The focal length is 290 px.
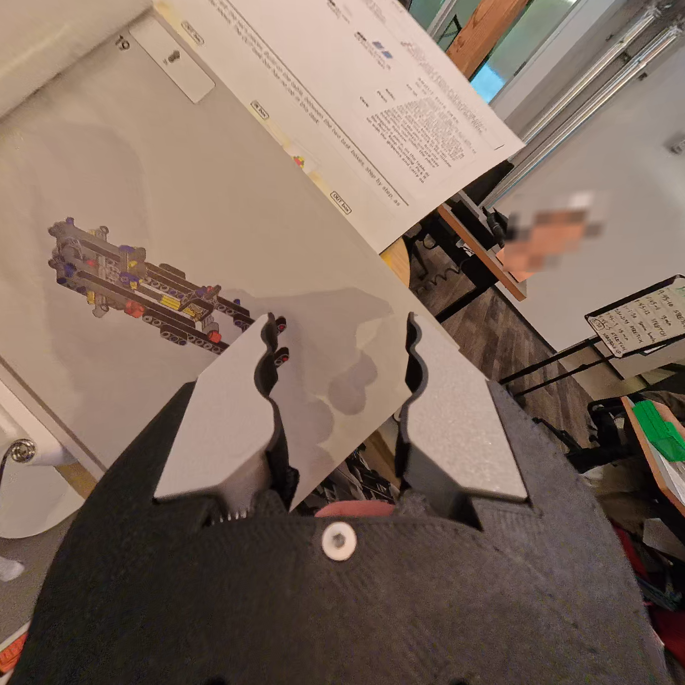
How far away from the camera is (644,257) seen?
321.4cm

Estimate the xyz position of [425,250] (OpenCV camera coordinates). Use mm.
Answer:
(957, -1064, 3316)

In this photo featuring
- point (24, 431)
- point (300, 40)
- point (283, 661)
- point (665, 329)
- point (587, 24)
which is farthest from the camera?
point (587, 24)

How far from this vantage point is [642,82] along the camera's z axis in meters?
2.727

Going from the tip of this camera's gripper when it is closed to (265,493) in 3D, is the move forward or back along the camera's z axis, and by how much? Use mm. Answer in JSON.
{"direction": "back", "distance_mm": 93}

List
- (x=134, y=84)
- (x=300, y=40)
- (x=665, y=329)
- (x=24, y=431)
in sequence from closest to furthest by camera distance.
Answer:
(x=24, y=431)
(x=134, y=84)
(x=300, y=40)
(x=665, y=329)

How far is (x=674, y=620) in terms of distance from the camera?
5.924 ft

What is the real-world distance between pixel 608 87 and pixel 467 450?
14.556 feet

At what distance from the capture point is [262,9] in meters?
0.188

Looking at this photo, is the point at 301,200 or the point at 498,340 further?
the point at 498,340

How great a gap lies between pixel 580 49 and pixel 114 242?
4429mm

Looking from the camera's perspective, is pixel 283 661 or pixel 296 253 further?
pixel 296 253

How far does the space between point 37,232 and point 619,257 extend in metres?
4.693

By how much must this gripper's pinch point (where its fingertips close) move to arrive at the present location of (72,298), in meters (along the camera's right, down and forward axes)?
(-0.144, -0.009, 0.000)

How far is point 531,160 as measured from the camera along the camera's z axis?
10.596 ft

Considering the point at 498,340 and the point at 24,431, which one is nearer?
the point at 24,431

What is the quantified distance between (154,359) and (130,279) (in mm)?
46

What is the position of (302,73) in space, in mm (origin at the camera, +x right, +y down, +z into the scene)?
(-26, -172, 184)

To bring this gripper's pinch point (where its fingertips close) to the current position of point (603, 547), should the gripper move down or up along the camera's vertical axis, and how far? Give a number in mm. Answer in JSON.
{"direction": "down", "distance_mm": 52}

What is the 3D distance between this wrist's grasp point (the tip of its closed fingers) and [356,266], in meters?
0.033

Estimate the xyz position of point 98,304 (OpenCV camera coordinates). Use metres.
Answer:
(-0.131, -0.020, 0.154)

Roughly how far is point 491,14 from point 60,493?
9.055 feet

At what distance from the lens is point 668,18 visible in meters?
2.455

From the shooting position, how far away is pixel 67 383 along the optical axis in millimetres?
150

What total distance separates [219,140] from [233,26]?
8.2 cm

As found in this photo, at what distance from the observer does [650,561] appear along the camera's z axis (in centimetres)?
180.6

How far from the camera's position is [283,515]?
0.182 feet
